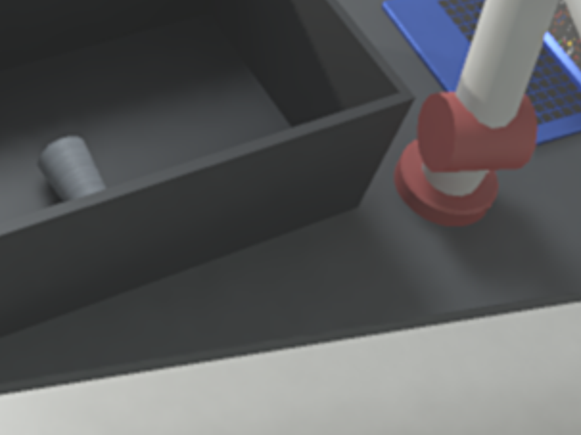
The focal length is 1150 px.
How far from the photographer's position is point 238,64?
1682 mm

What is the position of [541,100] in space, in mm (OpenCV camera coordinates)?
(361, -170, 1779)

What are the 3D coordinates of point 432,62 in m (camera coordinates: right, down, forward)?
(0.205, -0.229, 1.771)

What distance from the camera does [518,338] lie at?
264.6 centimetres

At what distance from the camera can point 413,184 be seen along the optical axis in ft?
5.198

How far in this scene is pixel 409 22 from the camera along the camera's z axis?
1811mm

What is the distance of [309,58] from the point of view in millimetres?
1547

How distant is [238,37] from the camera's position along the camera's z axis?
1.678m

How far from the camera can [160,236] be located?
1.339 meters

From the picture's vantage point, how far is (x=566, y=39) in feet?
6.045

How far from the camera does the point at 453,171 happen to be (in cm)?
152.6

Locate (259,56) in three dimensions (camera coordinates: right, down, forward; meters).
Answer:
(-0.045, -0.226, 1.647)
